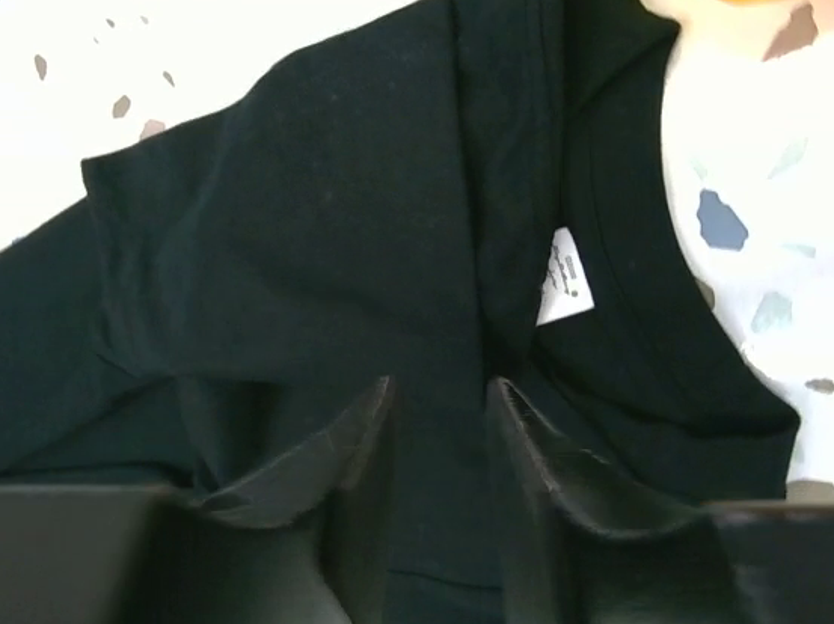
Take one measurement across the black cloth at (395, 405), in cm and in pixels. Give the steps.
Real span ≈ 22.8 cm
Opposite edges: (238, 102), (500, 607)
Span in pixels = sqrt((500 - 238)^2 + (607 - 102)^2) = 569 px
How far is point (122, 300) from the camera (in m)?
0.281
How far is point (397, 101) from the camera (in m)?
0.197
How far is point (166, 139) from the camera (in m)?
0.246
